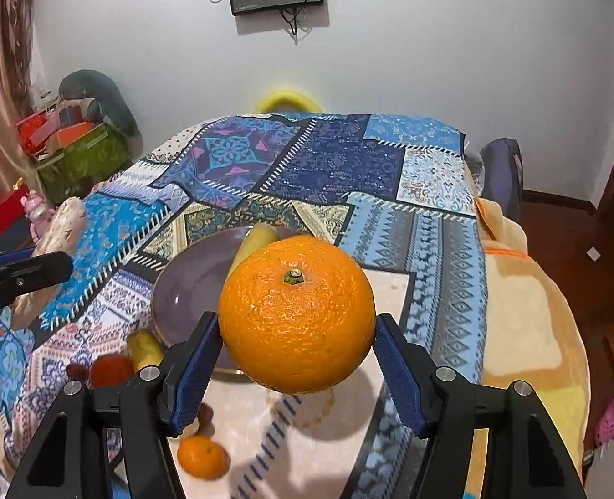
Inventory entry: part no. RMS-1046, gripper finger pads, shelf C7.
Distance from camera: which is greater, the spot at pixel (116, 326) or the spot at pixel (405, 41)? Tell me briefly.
I'd go with the spot at pixel (405, 41).

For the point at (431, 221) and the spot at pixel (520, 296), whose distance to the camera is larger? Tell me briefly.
The point at (431, 221), I'd say.

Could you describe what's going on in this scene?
A black two-fingered gripper with blue pads is holding a piece of fruit over a patchwork-patterned cloth. A round plate and several other food items are spread out on the cloth below. Behind it there is a plain pale wall, with a green container full of things off to the left.

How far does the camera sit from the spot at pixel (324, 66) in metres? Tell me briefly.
1.056 metres or so.

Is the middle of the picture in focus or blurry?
Mostly in focus

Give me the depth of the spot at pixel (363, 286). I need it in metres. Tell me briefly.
0.106 metres or so.

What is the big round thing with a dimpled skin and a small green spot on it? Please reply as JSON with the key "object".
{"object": "orange"}

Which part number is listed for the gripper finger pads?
The part number listed is RMS-1046.

